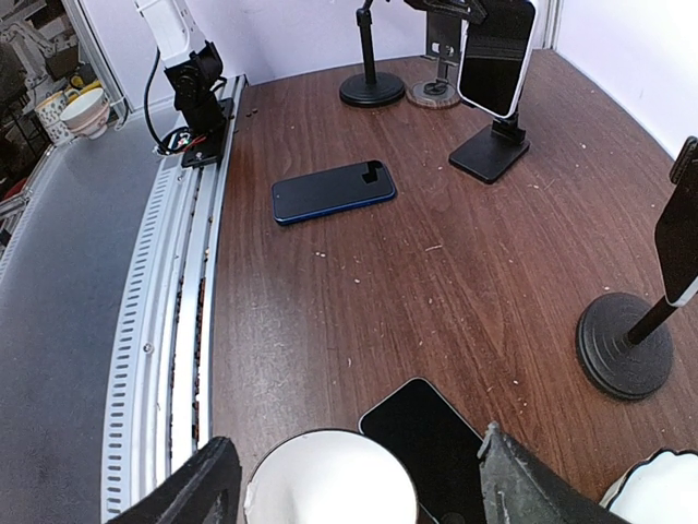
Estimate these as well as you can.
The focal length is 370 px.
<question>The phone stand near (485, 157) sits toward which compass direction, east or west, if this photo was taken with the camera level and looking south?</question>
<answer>west</answer>
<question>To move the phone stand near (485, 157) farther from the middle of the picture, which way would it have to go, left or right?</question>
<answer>right</answer>
